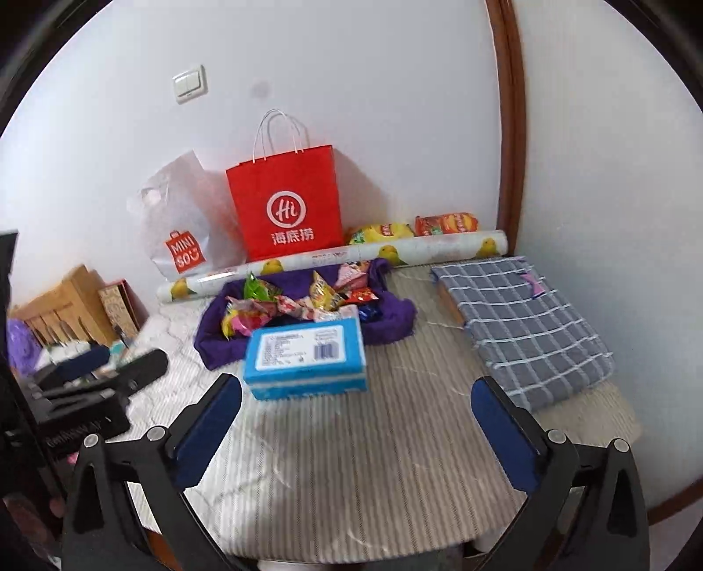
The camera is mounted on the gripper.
The purple cloth at (218, 352) lands on which side, right or left, if the image is flipped side-to-side?
right
To tow the purple cloth at (218, 352) closer to the centre of the photo, which side of it should the rope be tied to, left or right?
right
To slide the grey checked cloth at (538, 348) to the horizontal centre of the photo, which way should it move, right or left?
left
